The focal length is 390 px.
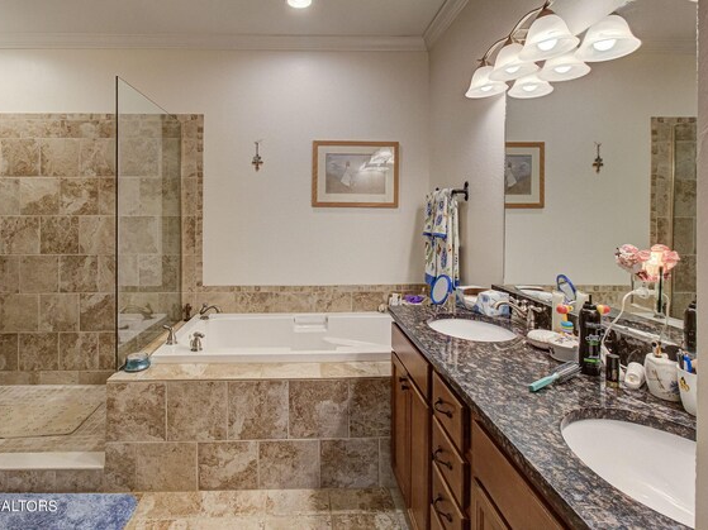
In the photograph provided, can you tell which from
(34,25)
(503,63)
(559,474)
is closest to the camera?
(559,474)

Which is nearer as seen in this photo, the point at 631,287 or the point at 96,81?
the point at 631,287

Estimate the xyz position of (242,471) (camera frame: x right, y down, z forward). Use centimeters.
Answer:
(-56, 103, 196)

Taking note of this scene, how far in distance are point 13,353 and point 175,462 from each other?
1971mm

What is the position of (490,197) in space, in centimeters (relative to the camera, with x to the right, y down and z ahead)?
(73, -36, 213)

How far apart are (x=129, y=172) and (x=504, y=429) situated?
2.31 meters

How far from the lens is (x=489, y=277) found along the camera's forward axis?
2.17 m

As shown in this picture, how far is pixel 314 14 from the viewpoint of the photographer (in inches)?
104

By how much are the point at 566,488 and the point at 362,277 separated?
254 centimetres

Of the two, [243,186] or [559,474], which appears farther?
[243,186]

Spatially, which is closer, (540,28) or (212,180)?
(540,28)

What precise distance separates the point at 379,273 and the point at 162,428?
71.5 inches

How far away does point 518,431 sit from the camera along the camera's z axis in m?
0.78

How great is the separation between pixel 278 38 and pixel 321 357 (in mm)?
2353

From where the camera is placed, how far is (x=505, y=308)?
5.92 feet

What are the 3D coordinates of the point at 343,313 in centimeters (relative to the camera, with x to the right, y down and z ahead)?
(-8, 38, 309)

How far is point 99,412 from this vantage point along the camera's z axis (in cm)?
256

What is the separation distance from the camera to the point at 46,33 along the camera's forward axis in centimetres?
283

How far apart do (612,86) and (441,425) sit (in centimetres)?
120

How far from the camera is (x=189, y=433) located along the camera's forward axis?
6.32 ft

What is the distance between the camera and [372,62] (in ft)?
9.98

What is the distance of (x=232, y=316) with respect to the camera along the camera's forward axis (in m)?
2.95

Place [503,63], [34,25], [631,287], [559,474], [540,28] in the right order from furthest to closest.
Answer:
[34,25] → [503,63] → [540,28] → [631,287] → [559,474]
